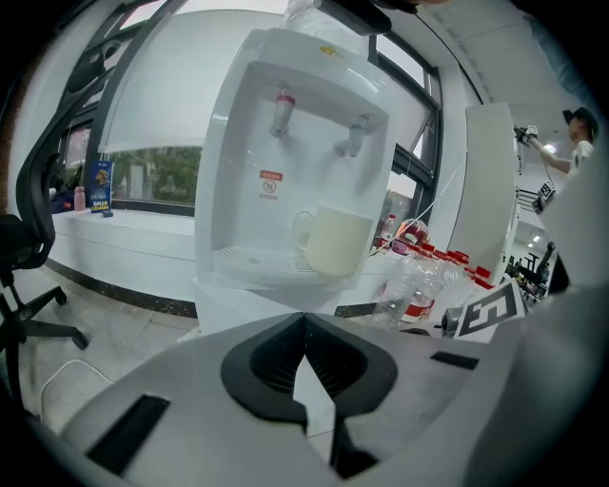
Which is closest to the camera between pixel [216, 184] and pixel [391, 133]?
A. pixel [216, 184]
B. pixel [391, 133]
A. pixel [216, 184]

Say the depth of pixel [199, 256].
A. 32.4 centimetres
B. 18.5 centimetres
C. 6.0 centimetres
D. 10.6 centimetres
B. 18.5 centimetres

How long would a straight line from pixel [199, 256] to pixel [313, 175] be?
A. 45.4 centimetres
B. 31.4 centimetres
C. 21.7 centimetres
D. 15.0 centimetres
C. 21.7 centimetres

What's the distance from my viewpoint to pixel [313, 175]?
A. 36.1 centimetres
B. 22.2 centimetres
B. 22.2 centimetres

